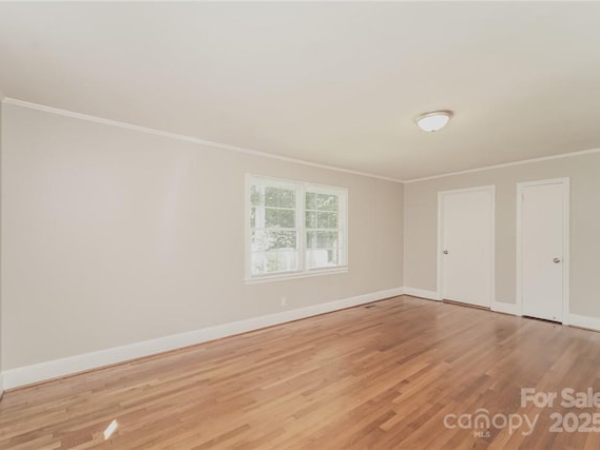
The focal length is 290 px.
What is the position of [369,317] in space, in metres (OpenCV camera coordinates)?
(1.13, 1.51, 4.78)

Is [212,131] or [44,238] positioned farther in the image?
[212,131]

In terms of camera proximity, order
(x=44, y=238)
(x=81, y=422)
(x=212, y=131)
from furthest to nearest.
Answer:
(x=212, y=131) → (x=44, y=238) → (x=81, y=422)

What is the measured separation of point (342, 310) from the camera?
5231 mm

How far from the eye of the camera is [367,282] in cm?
579

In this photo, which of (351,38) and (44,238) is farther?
(44,238)

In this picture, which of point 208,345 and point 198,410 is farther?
point 208,345

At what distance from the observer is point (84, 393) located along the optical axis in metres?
2.45

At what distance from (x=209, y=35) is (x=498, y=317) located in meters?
5.53

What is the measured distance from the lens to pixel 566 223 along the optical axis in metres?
4.51

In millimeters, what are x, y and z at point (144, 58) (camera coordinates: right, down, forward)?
(-1056, -1133, 1952)

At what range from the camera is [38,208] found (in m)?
2.64

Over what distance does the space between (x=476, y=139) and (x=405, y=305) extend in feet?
10.5

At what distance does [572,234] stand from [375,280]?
3092 millimetres

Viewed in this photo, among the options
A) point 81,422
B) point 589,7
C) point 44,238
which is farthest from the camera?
point 44,238

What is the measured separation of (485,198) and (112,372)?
6.17 m

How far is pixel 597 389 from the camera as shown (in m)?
2.65

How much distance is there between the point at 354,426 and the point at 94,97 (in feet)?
11.2

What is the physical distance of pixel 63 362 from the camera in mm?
2734

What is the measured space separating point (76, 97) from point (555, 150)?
590 cm

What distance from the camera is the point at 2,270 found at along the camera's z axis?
2474mm

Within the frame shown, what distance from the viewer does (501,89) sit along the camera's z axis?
2420mm

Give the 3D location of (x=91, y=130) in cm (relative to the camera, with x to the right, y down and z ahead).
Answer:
(-215, -97, 293)
